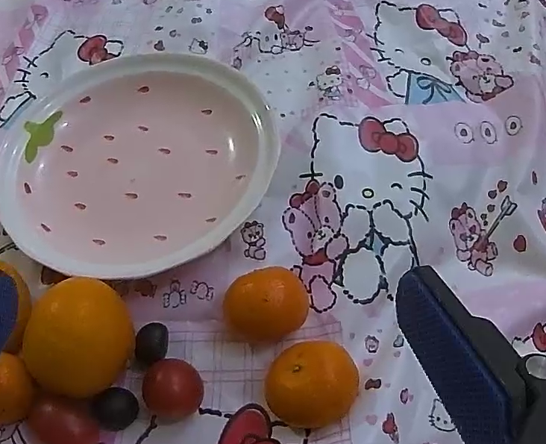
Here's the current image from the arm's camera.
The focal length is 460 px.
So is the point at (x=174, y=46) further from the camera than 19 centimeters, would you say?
Yes.

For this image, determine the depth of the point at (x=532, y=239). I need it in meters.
0.263 meters.

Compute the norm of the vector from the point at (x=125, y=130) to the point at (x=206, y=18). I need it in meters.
0.139 meters.

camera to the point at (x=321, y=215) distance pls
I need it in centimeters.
28.1 centimeters.

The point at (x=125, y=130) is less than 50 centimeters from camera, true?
Yes.

